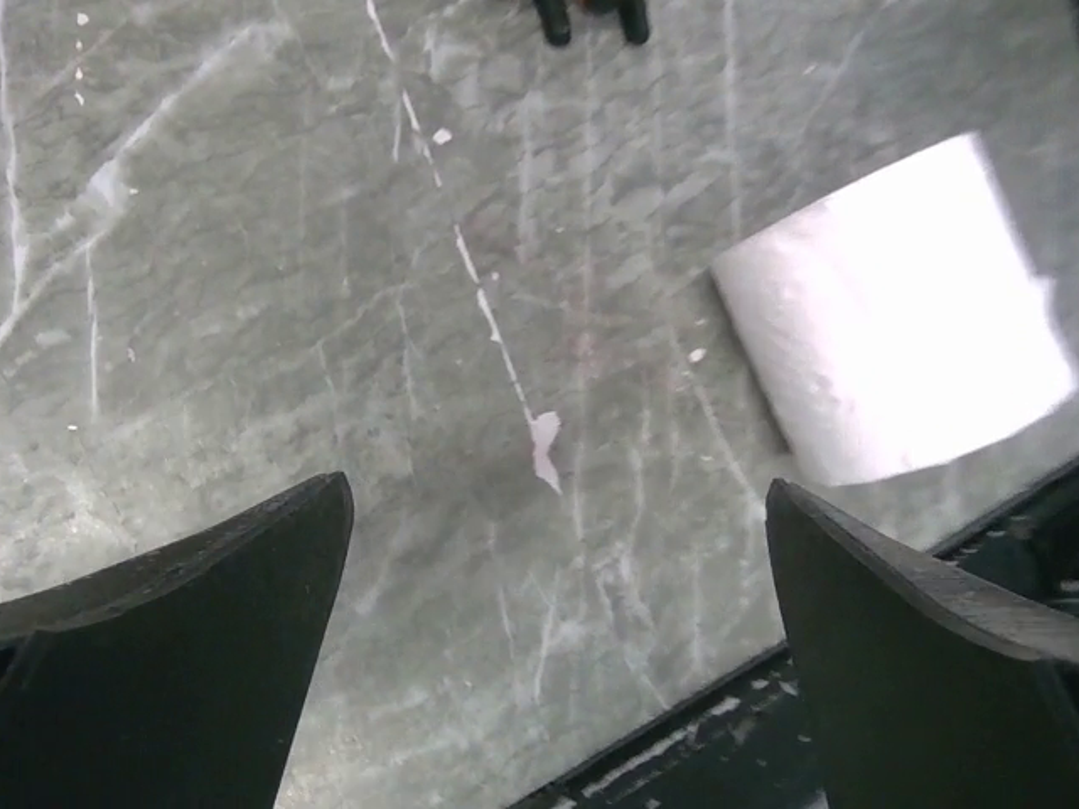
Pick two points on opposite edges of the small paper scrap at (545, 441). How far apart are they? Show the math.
Actual size: about 2.7 cm
Opposite edges: (545, 413), (545, 481)
Size in pixels = 481 - 413 = 68 px
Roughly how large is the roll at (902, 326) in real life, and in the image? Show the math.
Actual size: about 10.0 cm
Opposite edges: (840, 191), (963, 456)
Size in pixels = sqrt((963 - 840)^2 + (456 - 191)^2) = 292 px
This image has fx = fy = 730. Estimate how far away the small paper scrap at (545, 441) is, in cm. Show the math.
Depth = focal length * actual size / size in pixels = 730 * 2.7 / 68 = 29.0 cm
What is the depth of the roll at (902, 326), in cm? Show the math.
Depth = focal length * actual size / size in pixels = 730 * 10.0 / 292 = 25.0 cm
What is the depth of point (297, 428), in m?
0.263
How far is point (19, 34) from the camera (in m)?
0.244
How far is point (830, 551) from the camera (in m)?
0.111
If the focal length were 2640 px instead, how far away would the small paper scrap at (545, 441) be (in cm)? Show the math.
Depth = focal length * actual size / size in pixels = 2640 * 2.7 / 68 = 104.8 cm
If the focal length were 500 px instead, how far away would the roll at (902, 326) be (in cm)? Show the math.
Depth = focal length * actual size / size in pixels = 500 * 10.0 / 292 = 17.1 cm
